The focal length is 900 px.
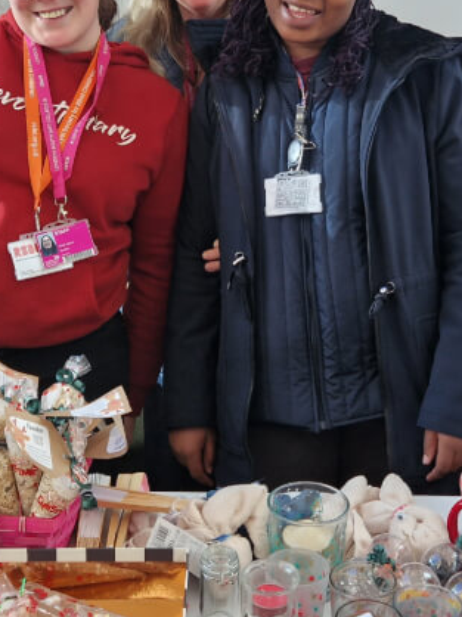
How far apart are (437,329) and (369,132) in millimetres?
395

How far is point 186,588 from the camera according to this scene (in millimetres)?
1235

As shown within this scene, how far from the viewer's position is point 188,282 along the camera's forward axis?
5.85ft

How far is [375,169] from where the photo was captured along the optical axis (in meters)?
1.58

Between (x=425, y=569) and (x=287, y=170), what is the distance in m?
0.73

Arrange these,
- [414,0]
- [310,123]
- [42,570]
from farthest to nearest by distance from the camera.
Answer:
[414,0], [310,123], [42,570]

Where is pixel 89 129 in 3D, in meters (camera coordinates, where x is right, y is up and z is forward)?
(-0.27, 0.34, 1.66)

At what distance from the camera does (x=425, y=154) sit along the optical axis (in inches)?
63.8

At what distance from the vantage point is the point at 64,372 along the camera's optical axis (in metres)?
1.32

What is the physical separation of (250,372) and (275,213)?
0.30 m

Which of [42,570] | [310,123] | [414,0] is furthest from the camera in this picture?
[414,0]

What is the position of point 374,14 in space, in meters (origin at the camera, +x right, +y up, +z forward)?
(0.26, 0.54, 1.64)

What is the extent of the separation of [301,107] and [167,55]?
0.65 m

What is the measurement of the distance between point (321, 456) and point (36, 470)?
67 cm

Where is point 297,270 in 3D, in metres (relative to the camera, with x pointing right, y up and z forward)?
(0.12, 0.07, 1.66)

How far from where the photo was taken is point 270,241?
5.44ft

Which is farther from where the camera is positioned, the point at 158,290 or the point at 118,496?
the point at 158,290

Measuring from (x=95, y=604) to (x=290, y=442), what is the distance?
24.4 inches

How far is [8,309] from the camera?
1.66 metres

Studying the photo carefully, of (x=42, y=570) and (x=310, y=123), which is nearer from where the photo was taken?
(x=42, y=570)

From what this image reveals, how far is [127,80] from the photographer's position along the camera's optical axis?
1715mm

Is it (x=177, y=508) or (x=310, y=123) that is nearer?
(x=177, y=508)

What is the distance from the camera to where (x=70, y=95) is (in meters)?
1.66
